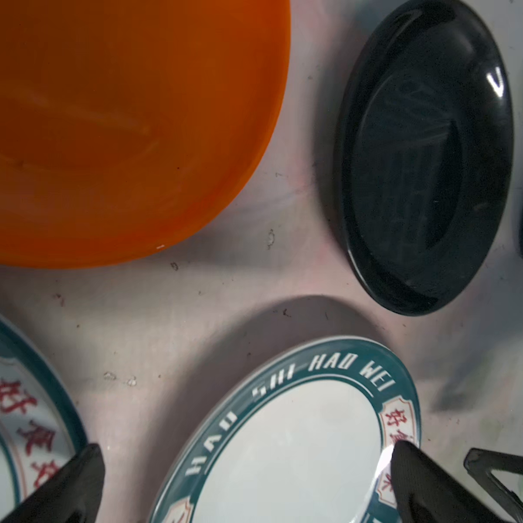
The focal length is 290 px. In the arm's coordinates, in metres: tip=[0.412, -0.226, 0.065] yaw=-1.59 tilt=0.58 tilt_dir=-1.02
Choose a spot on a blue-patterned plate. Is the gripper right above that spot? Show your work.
Blue-patterned plate: pixel (287, 454)
Spot straight below the gripper: (200, 382)
Gap right in the image ≈ 0.047 m
Gap up in the image ≈ -0.050 m
Image right, in the arm's axes = (cos(yaw), sin(yaw)) = (cos(-1.59), sin(-1.59)) = (-0.019, -1.000)
Image up, in the arm's axes = (-sin(yaw), cos(yaw)) = (1.000, -0.019)
Move = gap right × image right + gap up × image up = 0.047 × (-0.019, -1.000) + (-0.050) × (1.000, -0.019) = (-0.051, -0.046) m
Target = tip + move = (0.412, -0.226) + (-0.051, -0.046) = (0.361, -0.272) m
Distance to move = √((-0.051)² + (-0.046)²) = 0.069 m
Lined up (within 0.02 m)? 0.069 ≥ 0.02, so no
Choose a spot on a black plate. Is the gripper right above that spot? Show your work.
Black plate: pixel (424, 144)
Spot straight below the gripper: (200, 382)
Gap right in the image ≈ 0.130 m
Gap up in the image ≈ 0.108 m
Image right, in the arm's axes = (cos(yaw), sin(yaw)) = (cos(-1.59), sin(-1.59)) = (-0.019, -1.000)
Image up, in the arm's axes = (-sin(yaw), cos(yaw)) = (1.000, -0.019)
Move = gap right × image right + gap up × image up = 0.130 × (-0.019, -1.000) + 0.108 × (1.000, -0.019) = (0.106, -0.132) m
Target = tip + move = (0.412, -0.226) + (0.106, -0.132) = (0.518, -0.358) m
Distance to move = √(0.106² + (-0.132)²) = 0.169 m
Lined up (within 0.02 m)? 0.169 ≥ 0.02, so no
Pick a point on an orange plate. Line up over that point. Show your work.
Orange plate: pixel (52, 133)
Spot straight below the gripper: (200, 382)
Gap right in the image ≈ -0.048 m
Gap up in the image ≈ 0.093 m
Image right, in the arm's axes = (cos(yaw), sin(yaw)) = (cos(-1.59), sin(-1.59)) = (-0.019, -1.000)
Image up, in the arm's axes = (-sin(yaw), cos(yaw)) = (1.000, -0.019)
Move = gap right × image right + gap up × image up = -0.048 × (-0.019, -1.000) + 0.093 × (1.000, -0.019) = (0.094, 0.046) m
Target = tip + move = (0.412, -0.226) + (0.094, 0.046) = (0.506, -0.180) m
Distance to move = √(0.094² + 0.046²) = 0.105 m
Already lined up (within 0.02 m)? 0.105 ≥ 0.02, so no
